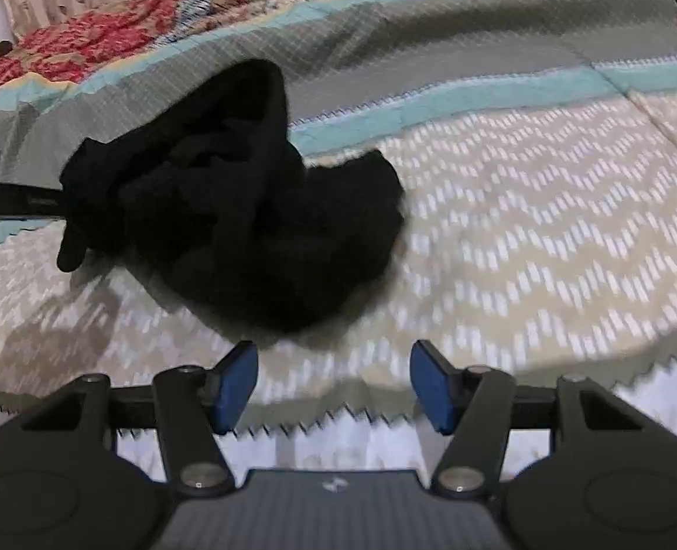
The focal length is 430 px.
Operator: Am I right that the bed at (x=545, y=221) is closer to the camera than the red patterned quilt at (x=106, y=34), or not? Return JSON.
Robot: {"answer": true}
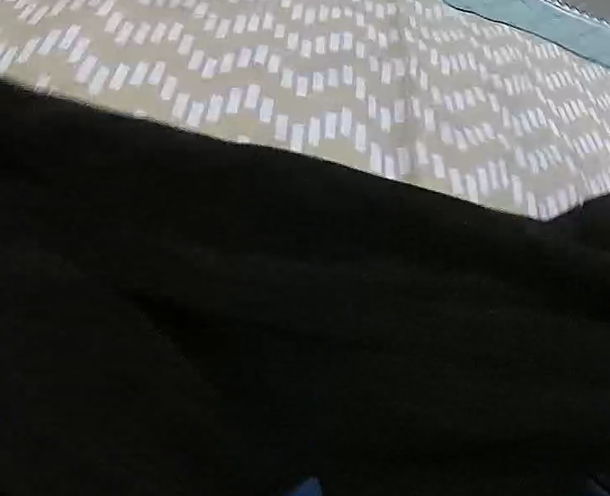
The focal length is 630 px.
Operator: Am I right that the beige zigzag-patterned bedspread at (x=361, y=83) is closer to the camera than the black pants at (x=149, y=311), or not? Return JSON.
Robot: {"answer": false}
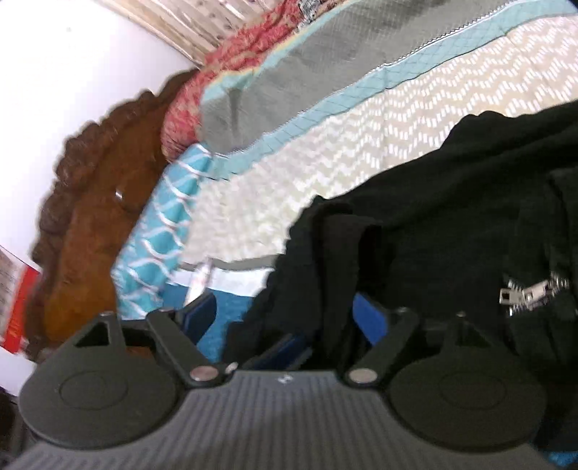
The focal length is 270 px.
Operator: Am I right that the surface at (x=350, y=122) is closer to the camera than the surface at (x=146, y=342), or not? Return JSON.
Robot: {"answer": false}
